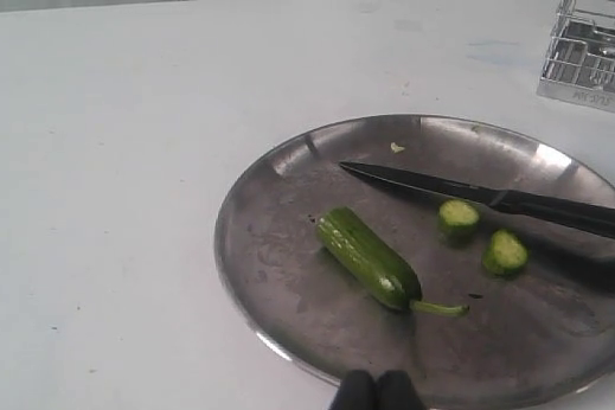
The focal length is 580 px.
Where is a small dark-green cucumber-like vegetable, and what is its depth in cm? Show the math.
Location: (378, 267)
Edge pixels: (371, 291), (400, 257)
Apparent size = sqrt((400 - 371)^2 + (291 - 257)^2) = 45 px
Real size: about 2.4 cm
Distance from the camera = focal length * real size / apparent size = 580 * 2.4 / 45 = 30.9 cm
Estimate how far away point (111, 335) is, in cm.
29.3
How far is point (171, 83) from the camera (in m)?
0.509
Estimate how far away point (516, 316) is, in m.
0.313
